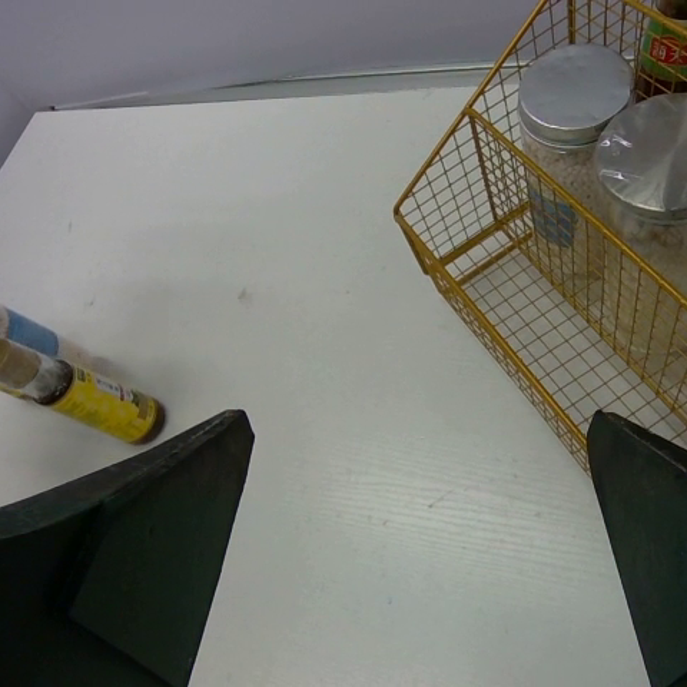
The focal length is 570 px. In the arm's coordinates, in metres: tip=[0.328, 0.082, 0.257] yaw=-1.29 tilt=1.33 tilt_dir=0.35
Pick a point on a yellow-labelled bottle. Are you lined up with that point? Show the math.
Yellow-labelled bottle: pixel (75, 392)
Going straight down, the gripper lands at: (531, 543)
Gap right in the picture ≈ -0.315 m
Gap up in the picture ≈ 0.104 m
Picture right, in the arm's axes = (cos(yaw), sin(yaw)) = (cos(-1.29), sin(-1.29)) = (0.277, -0.961)
Picture up, in the arm's axes = (-sin(yaw), cos(yaw)) = (0.961, 0.277)
Move = gap right · picture right + gap up · picture up = -0.315 · (0.277, -0.961) + 0.104 · (0.961, 0.277) = (0.013, 0.332) m
Target = tip + move = (0.328, 0.082) + (0.013, 0.332) = (0.341, 0.414) m
Length of the move = √(0.013² + 0.332²) = 0.332 m
Lined up (within 0.02 m)? 0.332 ≥ 0.02, so no
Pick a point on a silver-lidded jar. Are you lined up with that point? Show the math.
Silver-lidded jar: pixel (574, 86)
Going straight down, the gripper lands at: (531, 543)
Gap right in the picture ≈ 0.060 m
Gap up in the picture ≈ 0.191 m
Picture right, in the arm's axes = (cos(yaw), sin(yaw)) = (cos(-1.29), sin(-1.29)) = (0.277, -0.961)
Picture up, in the arm's axes = (-sin(yaw), cos(yaw)) = (0.961, 0.277)
Move = gap right · picture right + gap up · picture up = 0.060 · (0.277, -0.961) + 0.191 · (0.961, 0.277) = (0.200, -0.005) m
Target = tip + move = (0.328, 0.082) + (0.200, -0.005) = (0.528, 0.077) m
Length of the move = √(0.200² + (-0.005)²) = 0.200 m
Lined up (within 0.02 m)? 0.200 ≥ 0.02, so no
